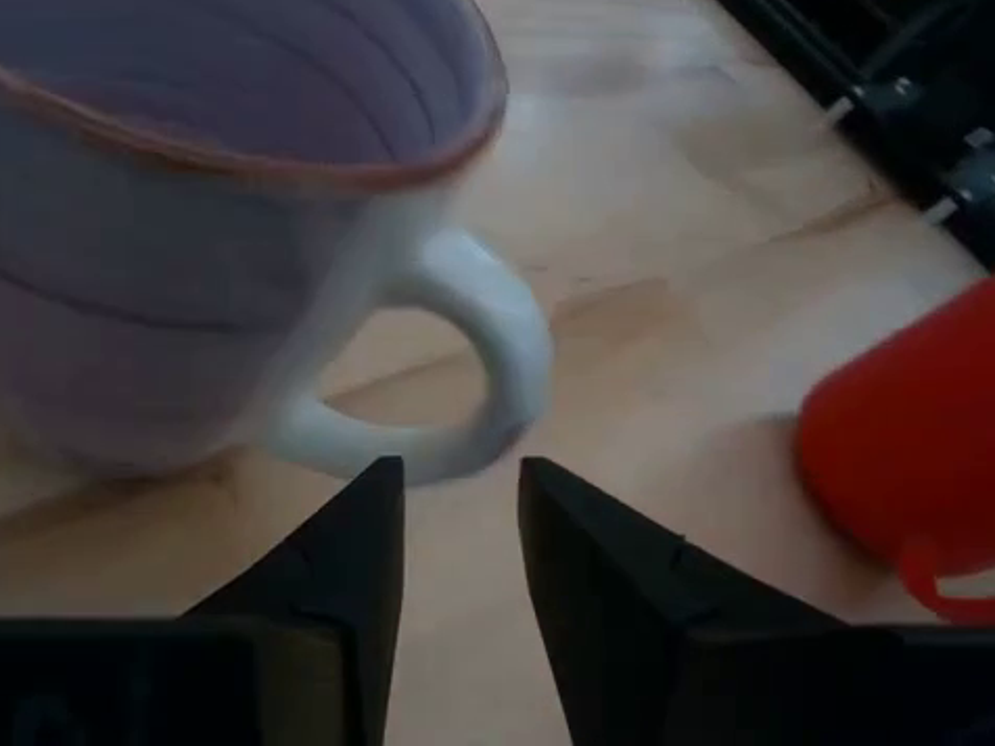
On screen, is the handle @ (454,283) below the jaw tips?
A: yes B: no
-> B
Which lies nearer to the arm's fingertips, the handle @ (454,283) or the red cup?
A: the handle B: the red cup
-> A
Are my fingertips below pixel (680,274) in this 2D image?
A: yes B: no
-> A
